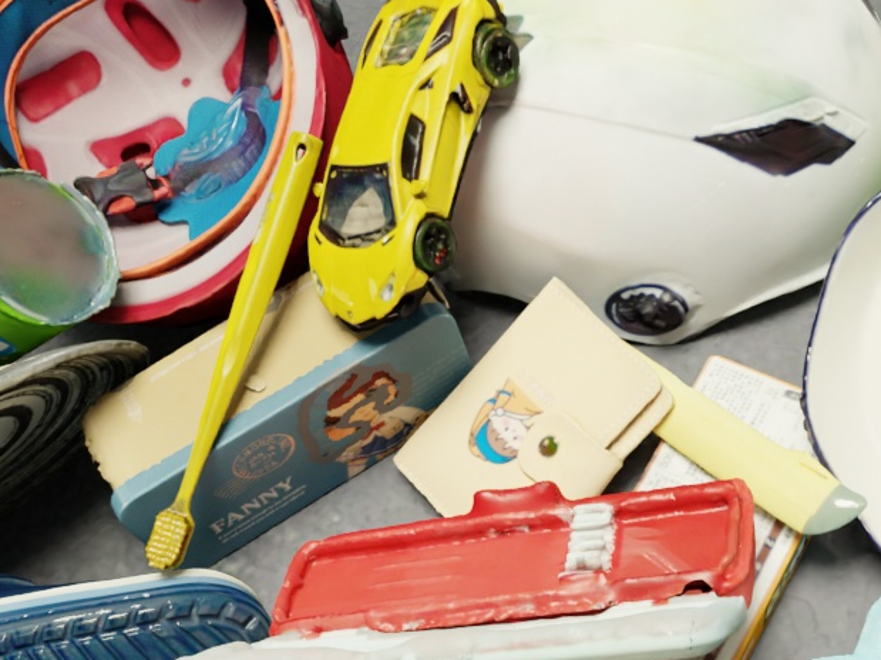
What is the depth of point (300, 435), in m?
0.565
